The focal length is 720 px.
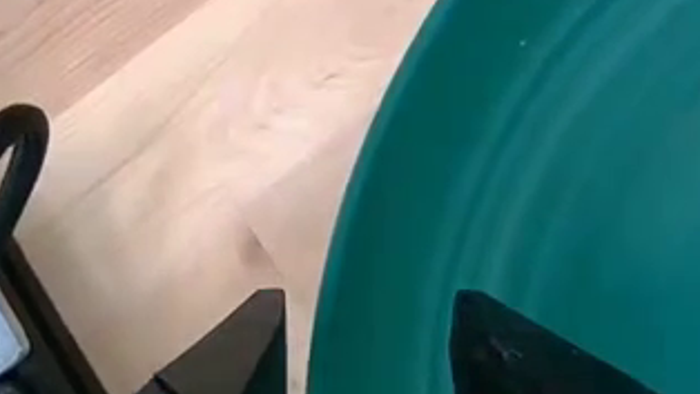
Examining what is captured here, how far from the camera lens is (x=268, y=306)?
0.097 meters

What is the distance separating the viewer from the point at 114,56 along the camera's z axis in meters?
0.196

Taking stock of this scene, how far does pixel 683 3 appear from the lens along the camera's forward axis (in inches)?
5.38

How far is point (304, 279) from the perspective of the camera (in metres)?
0.191

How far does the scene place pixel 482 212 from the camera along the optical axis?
13.6 cm

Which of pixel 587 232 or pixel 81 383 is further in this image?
pixel 81 383

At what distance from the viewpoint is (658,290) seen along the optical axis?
14.6 cm

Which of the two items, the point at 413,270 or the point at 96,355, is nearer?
the point at 413,270

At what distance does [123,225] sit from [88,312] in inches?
1.08

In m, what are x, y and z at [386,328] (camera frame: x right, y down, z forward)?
(0.006, 0.023, 0.126)

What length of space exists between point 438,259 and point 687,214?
5.1 centimetres

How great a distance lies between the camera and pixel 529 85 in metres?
0.134

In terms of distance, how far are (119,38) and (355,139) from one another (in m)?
0.072

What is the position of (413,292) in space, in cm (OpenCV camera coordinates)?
(1.1, 1.7, 13.0)

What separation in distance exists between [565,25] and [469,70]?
2.1 centimetres

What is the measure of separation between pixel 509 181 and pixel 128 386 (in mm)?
124

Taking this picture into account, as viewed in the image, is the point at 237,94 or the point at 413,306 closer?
the point at 413,306

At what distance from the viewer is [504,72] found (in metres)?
0.130

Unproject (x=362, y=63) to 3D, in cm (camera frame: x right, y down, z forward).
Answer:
(0.3, -3.4, 18.6)

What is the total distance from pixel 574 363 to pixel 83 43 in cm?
16.5

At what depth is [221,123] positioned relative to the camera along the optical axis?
0.631ft
